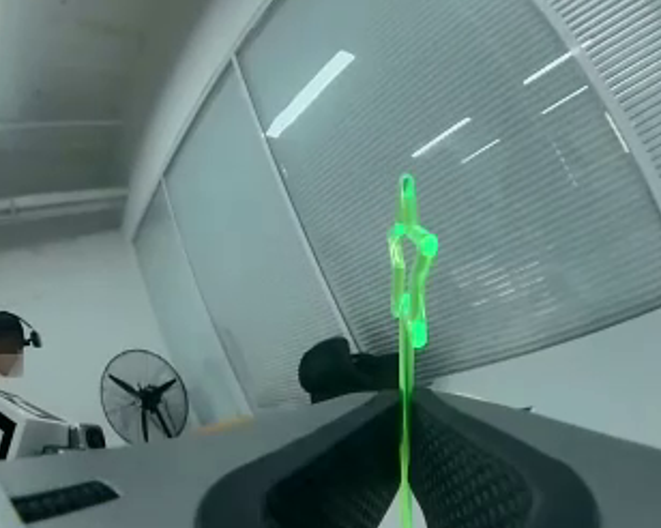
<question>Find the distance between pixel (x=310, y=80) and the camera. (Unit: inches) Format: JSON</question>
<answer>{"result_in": 43.5}</answer>
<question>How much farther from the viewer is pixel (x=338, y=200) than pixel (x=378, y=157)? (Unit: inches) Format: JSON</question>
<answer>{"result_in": 5.8}</answer>
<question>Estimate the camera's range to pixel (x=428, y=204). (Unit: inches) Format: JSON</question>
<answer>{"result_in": 35.5}</answer>
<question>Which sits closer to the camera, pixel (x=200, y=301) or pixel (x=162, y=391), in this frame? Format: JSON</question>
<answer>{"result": "pixel (x=200, y=301)"}</answer>
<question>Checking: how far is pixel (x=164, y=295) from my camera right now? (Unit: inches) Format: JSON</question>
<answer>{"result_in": 98.9}</answer>
